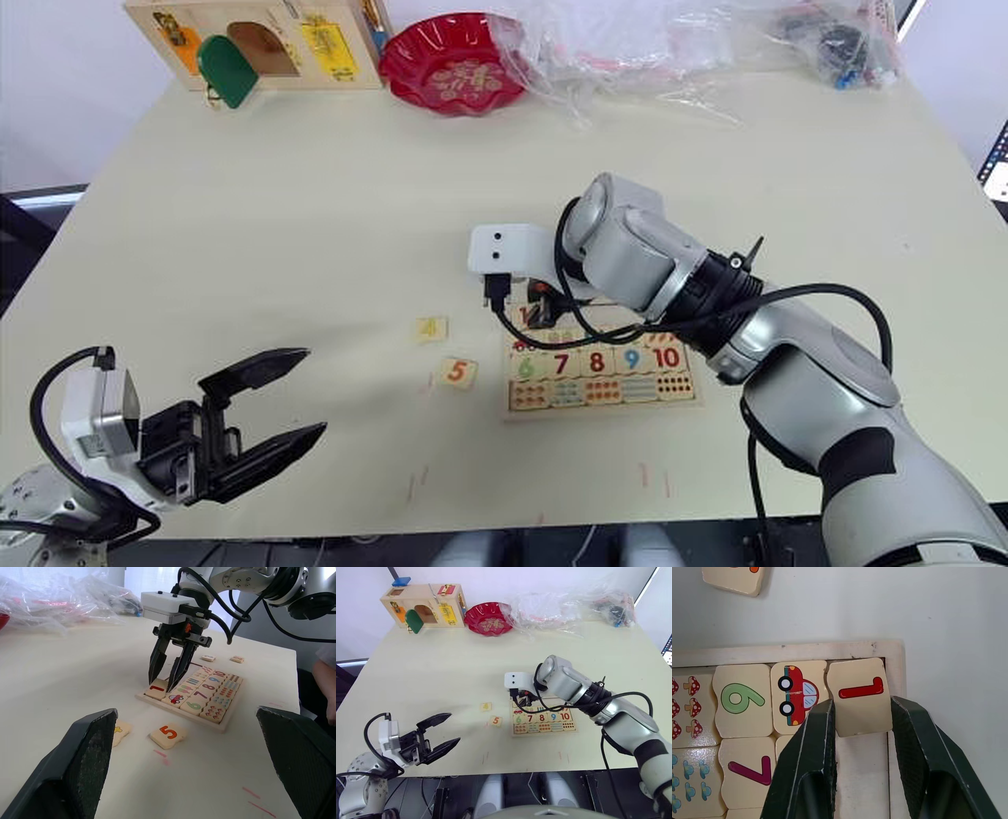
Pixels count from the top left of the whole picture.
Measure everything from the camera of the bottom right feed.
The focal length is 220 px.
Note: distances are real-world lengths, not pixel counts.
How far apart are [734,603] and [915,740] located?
0.352ft

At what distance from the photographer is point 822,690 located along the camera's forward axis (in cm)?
10.9

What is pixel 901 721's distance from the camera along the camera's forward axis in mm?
88

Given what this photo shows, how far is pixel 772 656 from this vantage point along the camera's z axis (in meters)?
0.11

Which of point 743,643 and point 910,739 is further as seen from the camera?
point 743,643

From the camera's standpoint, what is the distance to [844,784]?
114 millimetres

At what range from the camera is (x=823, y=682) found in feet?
0.36

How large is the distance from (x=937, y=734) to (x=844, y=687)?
50 millimetres

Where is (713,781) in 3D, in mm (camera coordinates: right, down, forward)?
(-64, 45, 111)

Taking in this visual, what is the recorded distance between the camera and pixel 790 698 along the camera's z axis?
0.11 m

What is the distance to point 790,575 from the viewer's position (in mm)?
111

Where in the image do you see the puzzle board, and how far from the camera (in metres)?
[773, 654], 0.110 metres

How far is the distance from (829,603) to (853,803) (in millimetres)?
105

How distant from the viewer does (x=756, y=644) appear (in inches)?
4.42

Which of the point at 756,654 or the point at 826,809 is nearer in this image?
the point at 826,809

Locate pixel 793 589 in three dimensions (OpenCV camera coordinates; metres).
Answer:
(-0.024, -0.053, 0.111)

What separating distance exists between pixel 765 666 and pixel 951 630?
9.8 cm
